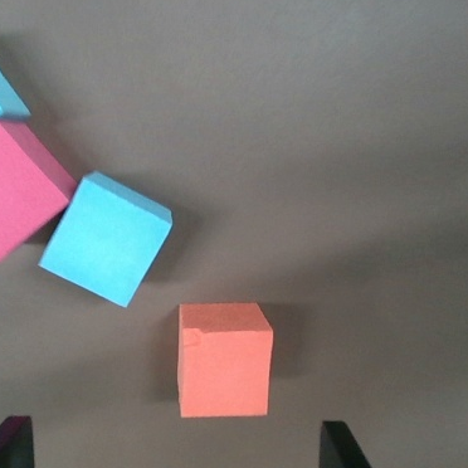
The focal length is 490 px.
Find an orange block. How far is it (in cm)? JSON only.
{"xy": [224, 337], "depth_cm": 30.8}
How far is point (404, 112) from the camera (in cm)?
34.3
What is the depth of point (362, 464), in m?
0.12
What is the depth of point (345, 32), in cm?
32.5
